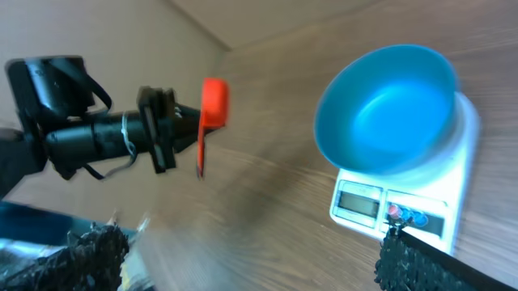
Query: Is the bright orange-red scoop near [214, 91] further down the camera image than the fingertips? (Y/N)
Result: N
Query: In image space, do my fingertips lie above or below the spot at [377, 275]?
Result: above
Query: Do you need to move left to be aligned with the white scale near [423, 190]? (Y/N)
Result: N
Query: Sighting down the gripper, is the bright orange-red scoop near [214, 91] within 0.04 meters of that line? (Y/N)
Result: N
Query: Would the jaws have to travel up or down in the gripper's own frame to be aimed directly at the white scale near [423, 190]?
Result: down
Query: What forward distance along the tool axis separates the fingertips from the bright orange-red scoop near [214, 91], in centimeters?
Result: 24.2 centimeters
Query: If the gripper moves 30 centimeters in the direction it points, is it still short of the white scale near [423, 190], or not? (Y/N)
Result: N
